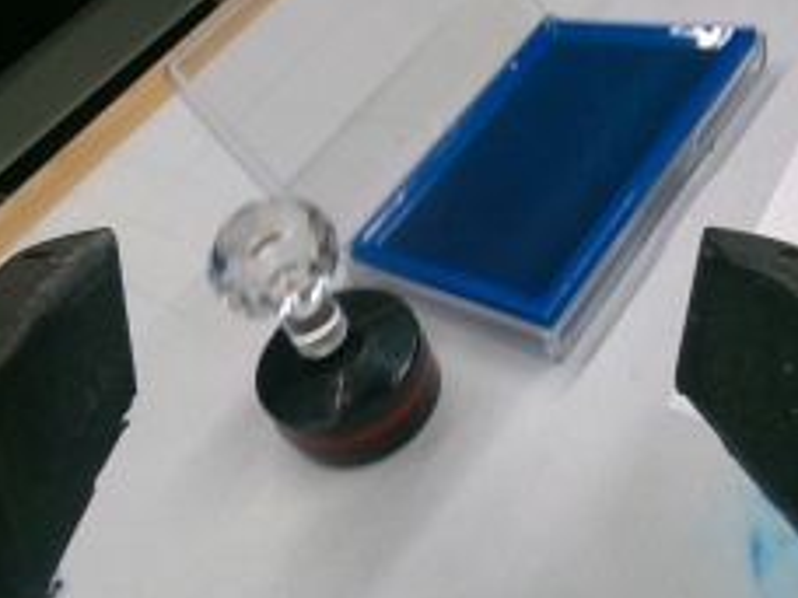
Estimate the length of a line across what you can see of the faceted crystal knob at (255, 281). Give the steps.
Actual size ≈ 2.9 cm
Edges: (215, 285), (330, 274)
Size in pixels = √((330 − 215)² + (285 − 274)²) = 116 px
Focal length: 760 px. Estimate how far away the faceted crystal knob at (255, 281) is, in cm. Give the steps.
Distance from the camera = focal length × actual size / size in pixels = 760 × 2.9 / 116 = 19.0 cm
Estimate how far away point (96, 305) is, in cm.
9.5
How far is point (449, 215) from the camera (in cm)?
25.6
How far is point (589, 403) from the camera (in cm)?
20.7
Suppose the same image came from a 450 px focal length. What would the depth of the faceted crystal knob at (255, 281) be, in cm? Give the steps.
Distance from the camera = focal length × actual size / size in pixels = 450 × 2.9 / 116 = 11.2 cm
